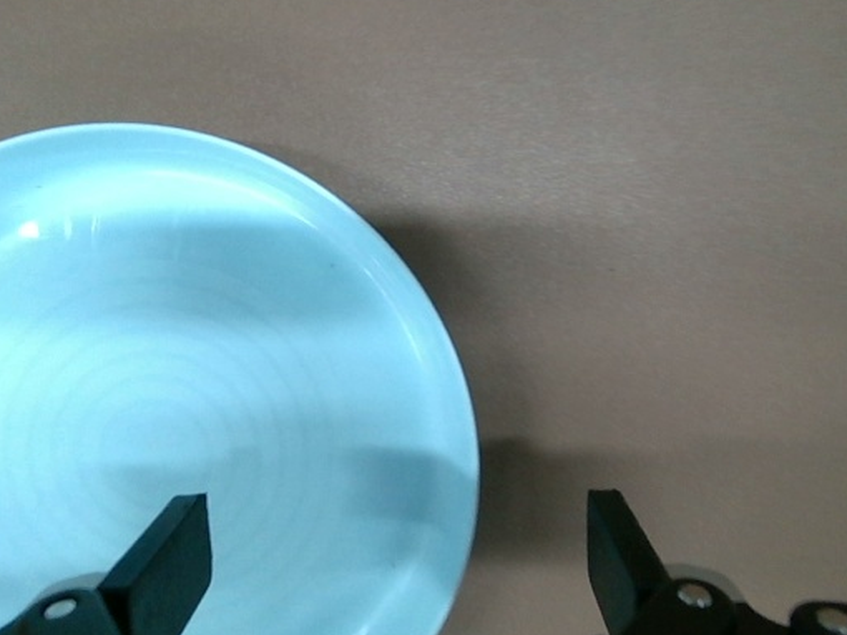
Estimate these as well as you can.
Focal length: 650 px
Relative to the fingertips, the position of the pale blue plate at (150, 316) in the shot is higher.
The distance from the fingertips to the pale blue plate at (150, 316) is 3.5 inches.
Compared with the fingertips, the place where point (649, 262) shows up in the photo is higher.
